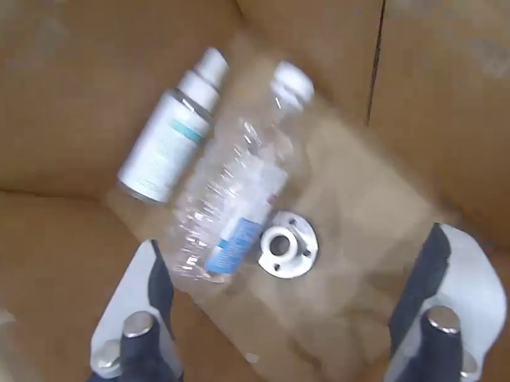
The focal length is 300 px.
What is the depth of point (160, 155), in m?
0.249
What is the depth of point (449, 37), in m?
0.094
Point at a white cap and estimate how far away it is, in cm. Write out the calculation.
Position in the image: (291, 84)
Endpoints: (274, 73), (311, 96)
Size in pixels = √((311 - 274)² + (96 - 73)²) = 44 px
Real size ≈ 2.7 cm
Depth = focal length × real size / size in pixels = 300 × 2.7 / 44 = 18.4 cm
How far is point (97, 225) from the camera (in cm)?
25.9
